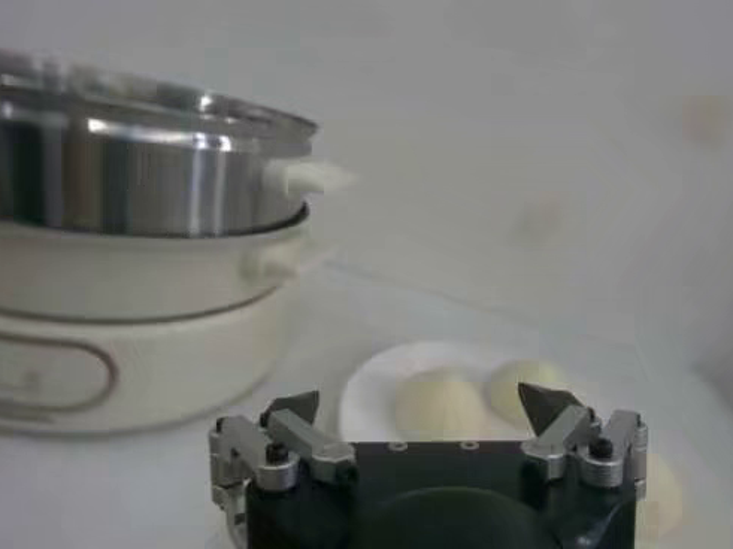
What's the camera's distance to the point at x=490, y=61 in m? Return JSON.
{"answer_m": 0.632}
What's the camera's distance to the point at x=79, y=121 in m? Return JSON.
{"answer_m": 0.254}
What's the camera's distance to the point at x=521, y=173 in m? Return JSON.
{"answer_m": 0.645}
